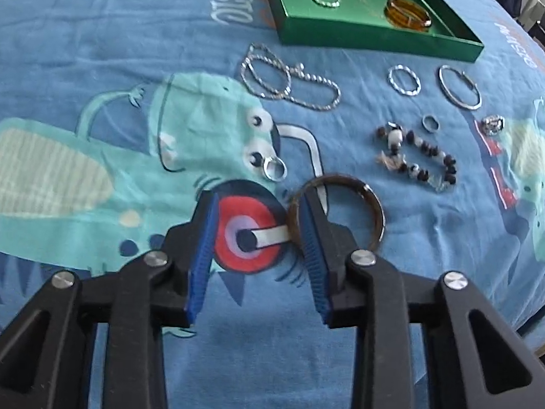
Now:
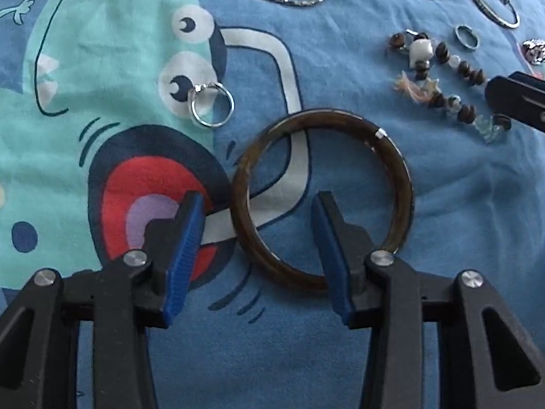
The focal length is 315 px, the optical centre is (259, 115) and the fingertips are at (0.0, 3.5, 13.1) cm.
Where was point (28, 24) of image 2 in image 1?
[145, 108]
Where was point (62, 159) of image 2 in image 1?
[183, 197]
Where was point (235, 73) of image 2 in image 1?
[285, 152]
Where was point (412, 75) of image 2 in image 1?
[388, 153]
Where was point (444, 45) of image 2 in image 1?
[412, 132]
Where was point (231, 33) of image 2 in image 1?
[282, 128]
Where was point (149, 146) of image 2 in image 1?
[238, 191]
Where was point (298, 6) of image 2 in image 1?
[321, 110]
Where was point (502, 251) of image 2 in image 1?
[446, 258]
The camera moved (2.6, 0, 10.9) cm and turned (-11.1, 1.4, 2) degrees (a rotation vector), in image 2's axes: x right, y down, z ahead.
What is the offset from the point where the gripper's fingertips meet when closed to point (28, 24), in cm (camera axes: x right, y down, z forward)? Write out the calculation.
In image 1: (145, 108)
Lens distortion: too large to triangulate
Depth ~ 13.8 cm
Right of the camera ~ -13.1 cm
Down from the camera ~ -5.2 cm
Offset = (right, down, depth) - fingertips = (-13.1, -5.2, 13.8) - (0.0, 3.5, 13.1) = (-13.1, -8.7, 0.7) cm
Between the fingers? no
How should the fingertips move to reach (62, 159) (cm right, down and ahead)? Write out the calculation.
In image 1: (183, 197)
Lens distortion: too large to triangulate
Depth ~ 11.3 cm
Right of the camera ~ -8.3 cm
Down from the camera ~ 1.8 cm
Offset = (right, down, depth) - fingertips = (-8.3, 1.8, 11.3) - (0.0, 3.5, 13.1) = (-8.3, -1.7, -1.8) cm
Between the fingers? no
